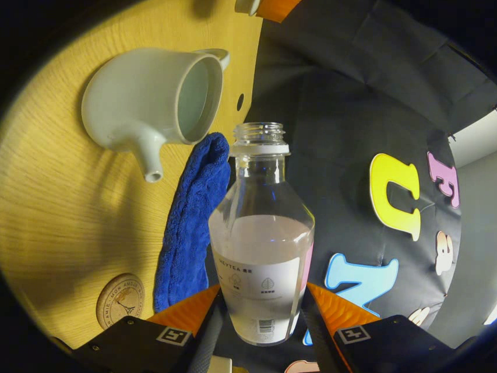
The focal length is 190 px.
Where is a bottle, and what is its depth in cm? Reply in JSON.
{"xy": [262, 221], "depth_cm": 8.2}
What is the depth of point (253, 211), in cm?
8.4
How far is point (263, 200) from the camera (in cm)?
8.6
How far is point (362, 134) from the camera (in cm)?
62.3
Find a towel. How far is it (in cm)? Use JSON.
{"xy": [182, 280], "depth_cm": 26.5}
